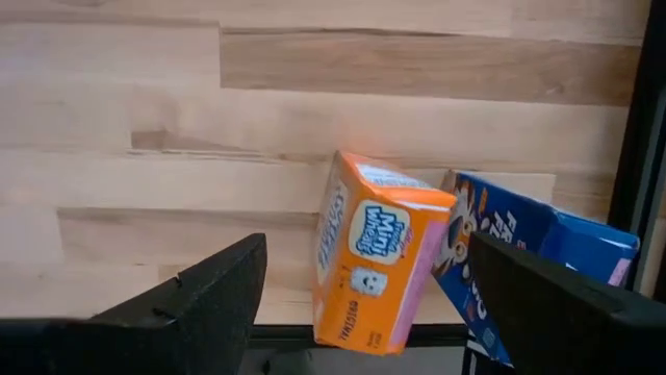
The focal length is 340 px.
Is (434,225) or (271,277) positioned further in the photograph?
(271,277)

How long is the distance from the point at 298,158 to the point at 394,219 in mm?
137

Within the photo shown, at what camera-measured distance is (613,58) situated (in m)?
0.25

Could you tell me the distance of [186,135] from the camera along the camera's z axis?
24.3cm

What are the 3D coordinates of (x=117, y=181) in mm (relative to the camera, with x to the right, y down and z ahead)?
(-163, -5, 247)

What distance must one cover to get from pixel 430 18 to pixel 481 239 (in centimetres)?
19.4

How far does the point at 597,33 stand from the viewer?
24.7 centimetres

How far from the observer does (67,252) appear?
25.5cm

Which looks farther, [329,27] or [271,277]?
[271,277]

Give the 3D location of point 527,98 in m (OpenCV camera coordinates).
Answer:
(0.142, -0.069, 0.254)

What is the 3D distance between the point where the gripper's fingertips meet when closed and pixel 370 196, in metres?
0.03

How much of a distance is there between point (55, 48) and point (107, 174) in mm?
89

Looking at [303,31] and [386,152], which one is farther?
[386,152]

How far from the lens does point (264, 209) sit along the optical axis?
258mm

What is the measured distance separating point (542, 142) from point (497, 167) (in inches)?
1.56

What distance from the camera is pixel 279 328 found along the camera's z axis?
0.925ft

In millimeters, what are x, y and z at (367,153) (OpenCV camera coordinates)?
(22, -27, 255)

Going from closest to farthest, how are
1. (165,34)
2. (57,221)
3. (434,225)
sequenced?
1. (434,225)
2. (165,34)
3. (57,221)

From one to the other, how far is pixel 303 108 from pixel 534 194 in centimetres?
19.5

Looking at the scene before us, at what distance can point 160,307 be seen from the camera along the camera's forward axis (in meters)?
0.06

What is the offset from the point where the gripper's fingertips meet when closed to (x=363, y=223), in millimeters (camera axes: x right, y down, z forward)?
(-1, -5, 23)

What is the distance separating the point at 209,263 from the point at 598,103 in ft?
1.00

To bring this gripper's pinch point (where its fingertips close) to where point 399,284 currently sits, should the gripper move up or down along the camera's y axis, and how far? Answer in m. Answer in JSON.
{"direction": "down", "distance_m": 0.019}

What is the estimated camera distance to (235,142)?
24.6 centimetres

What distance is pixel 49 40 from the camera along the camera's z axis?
0.22 m

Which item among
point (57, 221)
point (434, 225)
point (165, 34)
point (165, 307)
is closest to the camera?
point (165, 307)

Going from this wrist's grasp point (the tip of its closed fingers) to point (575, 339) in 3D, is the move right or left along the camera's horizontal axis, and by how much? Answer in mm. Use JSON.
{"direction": "right", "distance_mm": 35}
